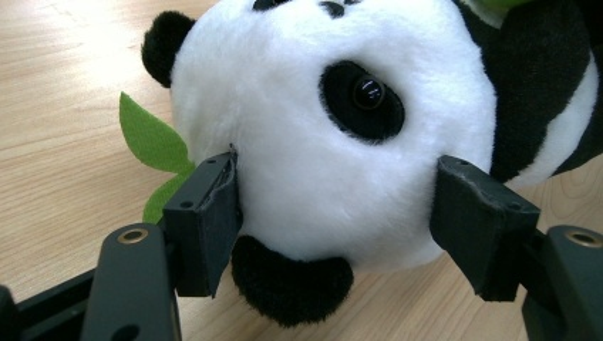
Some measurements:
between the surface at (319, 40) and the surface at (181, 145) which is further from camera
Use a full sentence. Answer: Between the surface at (319, 40) and the surface at (181, 145), the greater distance from the camera belongs to the surface at (181, 145).
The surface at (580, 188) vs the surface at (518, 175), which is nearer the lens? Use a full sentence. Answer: Comparing how far the surface at (580, 188) and the surface at (518, 175) are from the camera, the nearer is the surface at (518, 175).
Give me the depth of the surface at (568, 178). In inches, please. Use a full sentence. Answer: The depth at the surface at (568, 178) is 9.6 inches.
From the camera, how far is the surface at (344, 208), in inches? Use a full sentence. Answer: The estimated depth of the surface at (344, 208) from the camera is 3.2 inches.
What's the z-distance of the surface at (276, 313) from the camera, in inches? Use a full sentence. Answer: The depth of the surface at (276, 313) is 3.3 inches.
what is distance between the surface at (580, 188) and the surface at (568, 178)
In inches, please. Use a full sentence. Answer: Measured in 3D, the distance from the surface at (580, 188) to the surface at (568, 178) is 0.4 inches.
